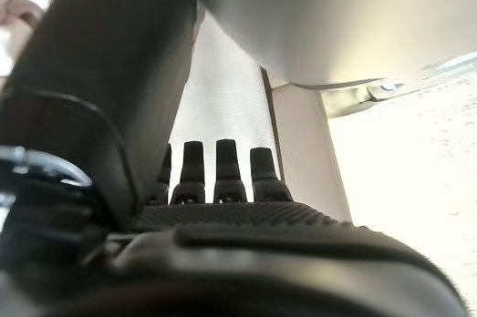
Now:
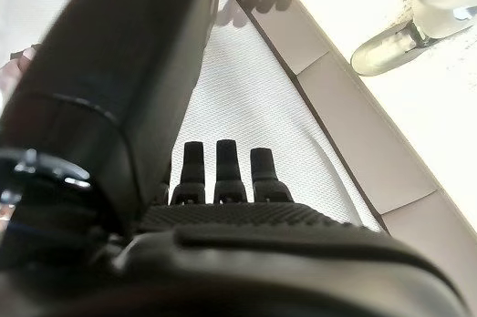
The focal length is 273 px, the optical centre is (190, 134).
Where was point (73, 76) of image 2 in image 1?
on the gripper
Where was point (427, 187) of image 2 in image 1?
hidden
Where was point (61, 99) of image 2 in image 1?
on the gripper
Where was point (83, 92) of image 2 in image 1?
on the gripper
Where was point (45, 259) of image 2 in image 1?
on the gripper
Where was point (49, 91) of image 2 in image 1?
on the gripper
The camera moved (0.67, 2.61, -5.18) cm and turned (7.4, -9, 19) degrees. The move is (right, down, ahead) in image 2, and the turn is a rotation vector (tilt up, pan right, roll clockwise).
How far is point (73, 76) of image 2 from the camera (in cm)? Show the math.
Same point in image 1: it moves with the camera, so can't triangulate
Depth ~ 5.4 cm
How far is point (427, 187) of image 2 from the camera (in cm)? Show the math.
Same point in image 1: hidden, so can't triangulate
Depth ~ 37.3 cm
